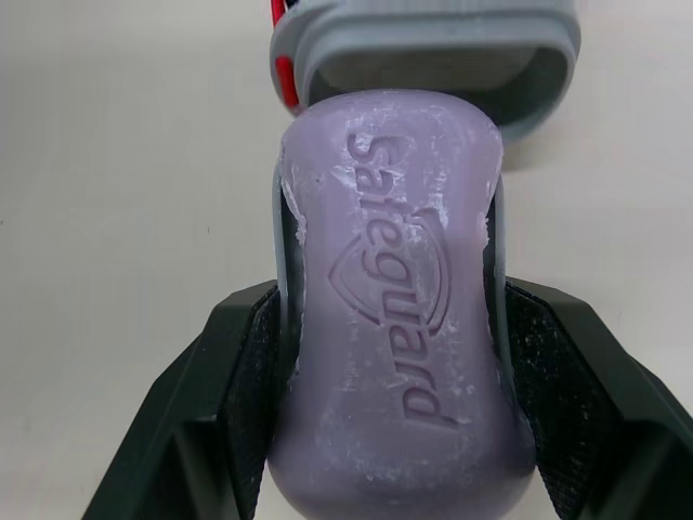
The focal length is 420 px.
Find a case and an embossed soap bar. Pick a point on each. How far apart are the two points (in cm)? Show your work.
Case: at (434, 44), depth: about 7.7 cm
Embossed soap bar: at (395, 325), depth: about 7.1 cm
Difference across the image: about 5.1 cm
Depth difference = 7.7 - 7.1 = 0.6 cm
Straight-line distance = sqrt(difference across the image^2 + depth difference^2) = sqrt(5.1^2 + 0.6^2) = 5.1 cm
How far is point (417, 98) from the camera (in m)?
0.08
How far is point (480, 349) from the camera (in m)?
0.07
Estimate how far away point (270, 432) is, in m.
0.08
